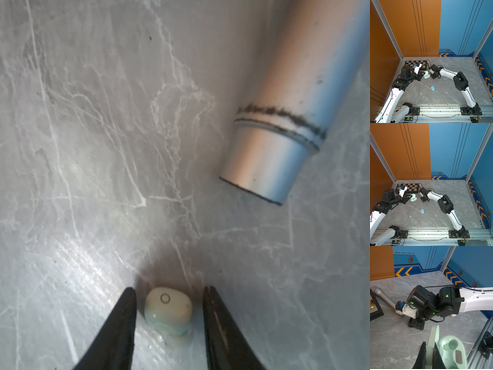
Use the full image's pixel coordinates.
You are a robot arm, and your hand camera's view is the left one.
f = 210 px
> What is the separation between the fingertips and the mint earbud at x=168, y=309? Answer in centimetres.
About 0.6 centimetres.
